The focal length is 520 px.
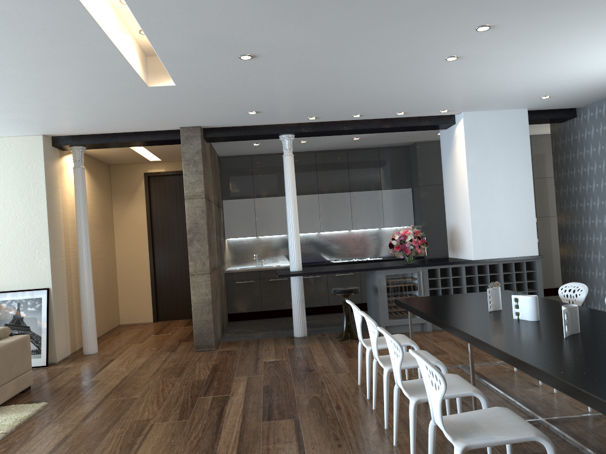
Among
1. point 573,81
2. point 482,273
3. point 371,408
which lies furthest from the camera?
point 482,273

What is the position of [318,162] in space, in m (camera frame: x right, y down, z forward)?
(0.28, -1.20, 9.82)

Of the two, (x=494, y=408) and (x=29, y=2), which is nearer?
(x=494, y=408)

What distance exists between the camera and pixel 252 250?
10.1m

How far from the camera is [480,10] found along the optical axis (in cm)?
382

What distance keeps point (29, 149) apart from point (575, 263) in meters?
7.95

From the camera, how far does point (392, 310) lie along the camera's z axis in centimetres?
720

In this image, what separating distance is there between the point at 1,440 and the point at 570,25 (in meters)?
5.62

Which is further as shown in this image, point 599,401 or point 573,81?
point 573,81

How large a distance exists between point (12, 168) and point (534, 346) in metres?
6.56

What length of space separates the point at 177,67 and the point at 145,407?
9.99ft

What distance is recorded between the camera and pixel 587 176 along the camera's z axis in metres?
7.52

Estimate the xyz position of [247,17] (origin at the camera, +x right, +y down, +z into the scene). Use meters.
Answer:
(-0.39, -1.46, 3.66)

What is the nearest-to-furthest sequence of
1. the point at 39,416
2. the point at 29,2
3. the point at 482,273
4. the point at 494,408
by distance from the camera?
the point at 494,408 → the point at 29,2 → the point at 39,416 → the point at 482,273

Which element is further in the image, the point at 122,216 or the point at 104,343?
the point at 122,216

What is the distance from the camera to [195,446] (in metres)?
3.74

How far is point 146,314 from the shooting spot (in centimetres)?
979

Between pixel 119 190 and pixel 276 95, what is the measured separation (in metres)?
5.17

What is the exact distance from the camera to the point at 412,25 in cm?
402

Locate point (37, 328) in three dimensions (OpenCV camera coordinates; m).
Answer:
(-3.40, 1.31, 6.73)

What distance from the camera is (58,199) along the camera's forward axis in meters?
7.27

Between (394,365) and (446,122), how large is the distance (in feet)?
16.5

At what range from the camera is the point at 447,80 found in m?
5.63
